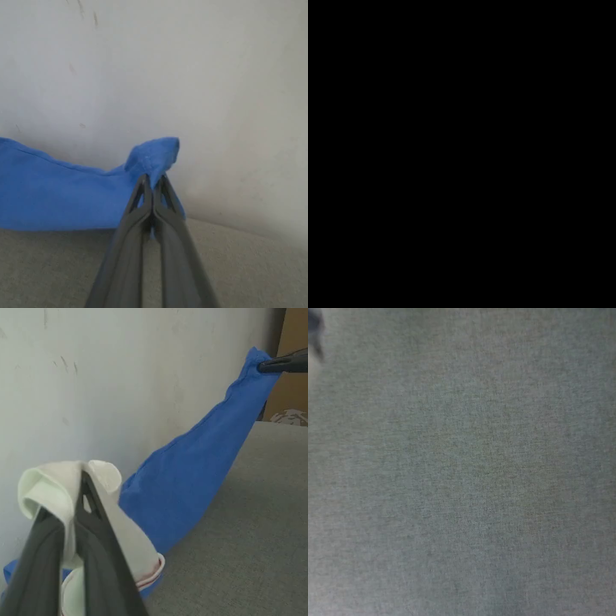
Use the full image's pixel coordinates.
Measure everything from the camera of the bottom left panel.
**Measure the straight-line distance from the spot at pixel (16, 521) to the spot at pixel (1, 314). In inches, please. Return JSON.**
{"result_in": 9.8}

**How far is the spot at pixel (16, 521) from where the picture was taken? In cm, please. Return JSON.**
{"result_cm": 32.3}

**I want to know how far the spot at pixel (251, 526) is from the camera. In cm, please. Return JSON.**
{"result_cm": 34.8}

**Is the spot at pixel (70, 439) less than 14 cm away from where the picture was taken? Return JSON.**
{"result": false}

